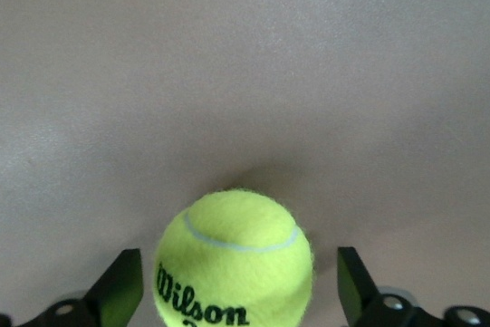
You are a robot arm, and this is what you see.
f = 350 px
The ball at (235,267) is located 4.0 cm from the end effector's fingertips.
